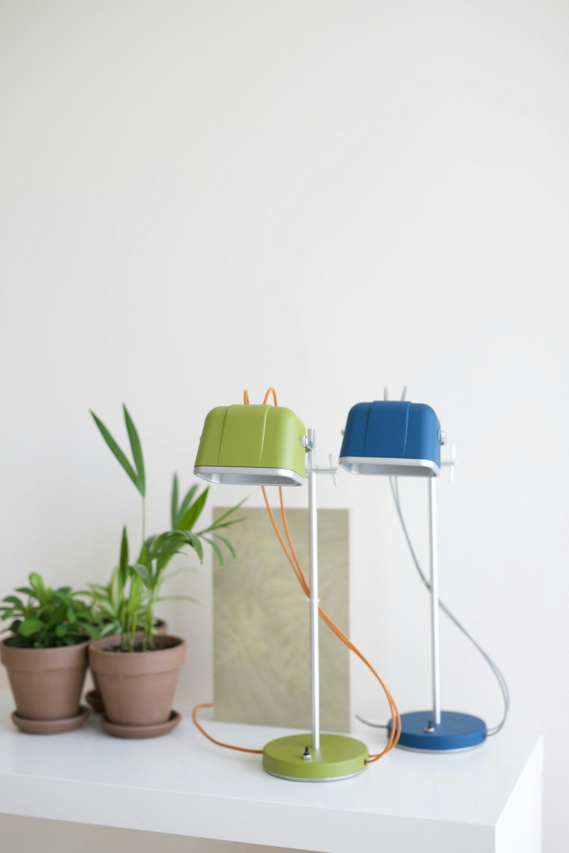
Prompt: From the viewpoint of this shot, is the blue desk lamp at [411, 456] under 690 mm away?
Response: No

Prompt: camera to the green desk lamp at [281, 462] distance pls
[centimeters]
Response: The range from the camera to the green desk lamp at [281, 462] is 150.0 cm.

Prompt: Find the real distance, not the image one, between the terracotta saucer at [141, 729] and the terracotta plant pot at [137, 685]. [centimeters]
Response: The actual distance between the terracotta saucer at [141, 729] and the terracotta plant pot at [137, 685] is close to 6.3 cm.

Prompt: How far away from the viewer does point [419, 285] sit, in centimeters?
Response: The distance from the camera to point [419, 285] is 185.2 cm.

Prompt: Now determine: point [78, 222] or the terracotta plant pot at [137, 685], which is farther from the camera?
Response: From the camera's viewpoint, the farther of point [78, 222] and the terracotta plant pot at [137, 685] is point [78, 222].

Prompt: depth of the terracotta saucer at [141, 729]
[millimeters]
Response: The terracotta saucer at [141, 729] appears at a camera distance of 1726 mm.

